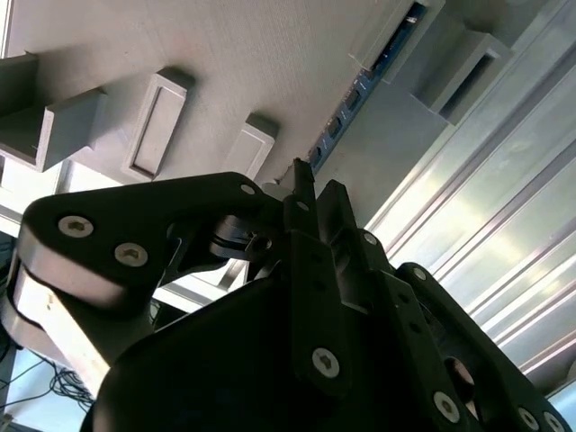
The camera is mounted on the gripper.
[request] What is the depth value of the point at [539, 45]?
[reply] ~16.3 cm
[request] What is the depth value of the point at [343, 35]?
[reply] ~16.0 cm
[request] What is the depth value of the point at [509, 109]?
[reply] ~17.8 cm
